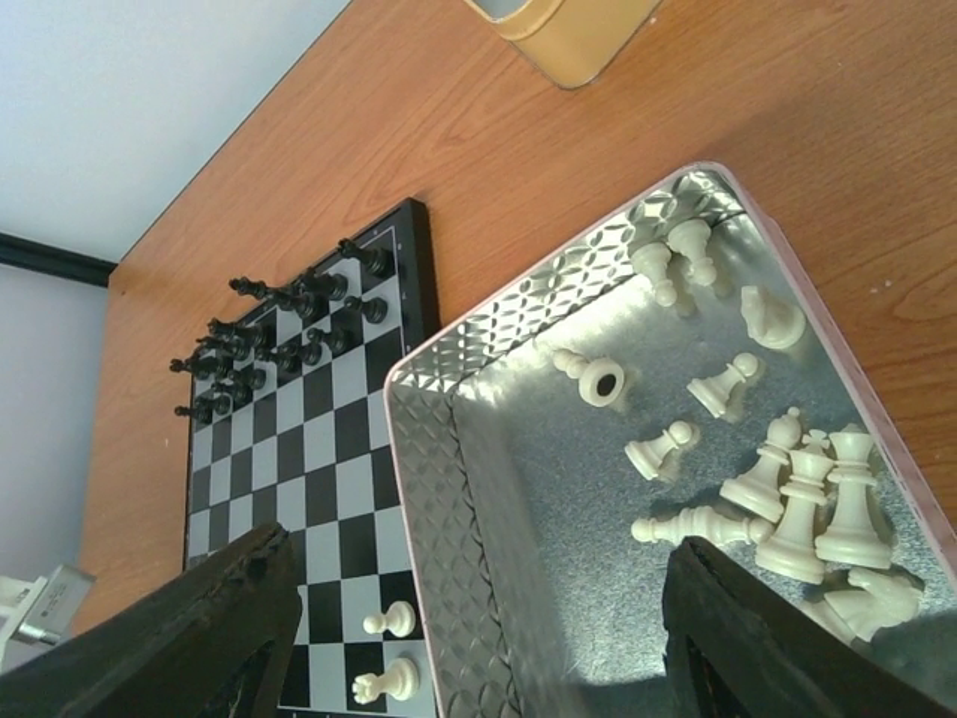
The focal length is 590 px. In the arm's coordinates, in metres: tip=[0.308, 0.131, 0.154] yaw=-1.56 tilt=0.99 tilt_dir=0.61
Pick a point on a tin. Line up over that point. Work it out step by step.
Tin: at (494, 494)
Going straight down, the gripper lands at: (750, 538)
Error right in the image ≈ -0.116 m
Error up in the image ≈ 0.018 m
Image right, in the arm's axes = (cos(yaw), sin(yaw)) = (cos(-1.56), sin(-1.56)) = (0.011, -1.000)
Image up, in the arm's axes = (-sin(yaw), cos(yaw)) = (1.000, 0.011)
Move = error right × image right + error up × image up = -0.116 × (0.011, -1.000) + 0.018 × (1.000, 0.011) = (0.017, 0.116) m
New position = tip + move = (0.308, 0.131) + (0.017, 0.116) = (0.325, 0.247) m
Distance to move = √(0.017² + 0.116²) = 0.117 m
Lined up before moving (within 0.02 m)? 0.117 ≥ 0.02, so no
